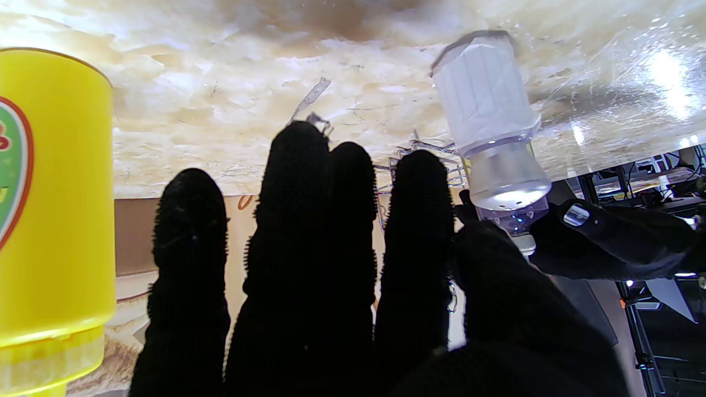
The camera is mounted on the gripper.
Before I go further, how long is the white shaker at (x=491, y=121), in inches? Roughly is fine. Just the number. 4
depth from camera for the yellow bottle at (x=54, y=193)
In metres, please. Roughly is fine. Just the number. 0.12
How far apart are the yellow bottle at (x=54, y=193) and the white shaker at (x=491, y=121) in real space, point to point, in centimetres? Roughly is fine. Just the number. 20
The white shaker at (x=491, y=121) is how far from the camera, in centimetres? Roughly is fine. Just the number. 15
